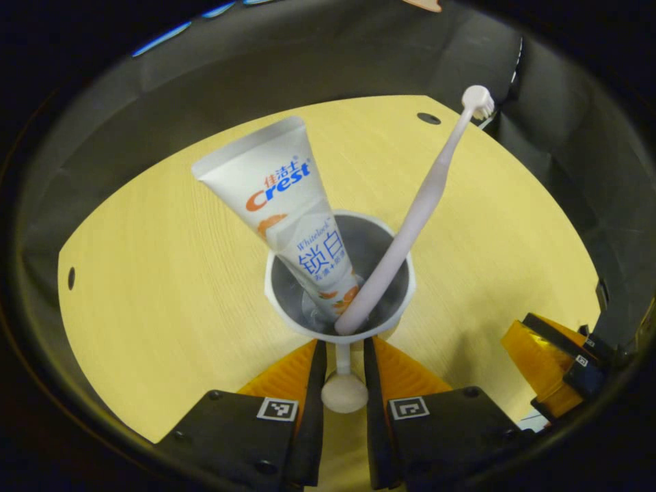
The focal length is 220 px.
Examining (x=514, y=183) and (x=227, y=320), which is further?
(x=514, y=183)

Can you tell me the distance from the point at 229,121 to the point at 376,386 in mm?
527

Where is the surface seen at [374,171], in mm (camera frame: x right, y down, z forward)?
(61, -115, 278)

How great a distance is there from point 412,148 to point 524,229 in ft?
0.80

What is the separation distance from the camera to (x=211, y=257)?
0.24 meters

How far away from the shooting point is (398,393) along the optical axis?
0.222ft

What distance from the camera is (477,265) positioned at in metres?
0.22

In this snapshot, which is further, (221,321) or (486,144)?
(486,144)

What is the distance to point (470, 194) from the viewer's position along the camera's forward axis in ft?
0.92

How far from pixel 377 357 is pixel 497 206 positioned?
1.091ft

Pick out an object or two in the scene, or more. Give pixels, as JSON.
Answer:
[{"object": "white cup", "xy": [287, 311]}, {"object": "pale toothbrush", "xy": [430, 195]}, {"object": "white toothpaste tube", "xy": [279, 188]}]

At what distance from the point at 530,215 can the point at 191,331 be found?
1.798ft

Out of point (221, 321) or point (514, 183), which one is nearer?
point (221, 321)

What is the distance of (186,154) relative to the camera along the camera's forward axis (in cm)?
34.0

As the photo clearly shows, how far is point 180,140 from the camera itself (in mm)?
341

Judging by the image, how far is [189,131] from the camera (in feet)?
1.11

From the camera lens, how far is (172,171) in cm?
31.9

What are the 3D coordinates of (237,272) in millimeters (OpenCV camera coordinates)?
(-100, 32, 226)
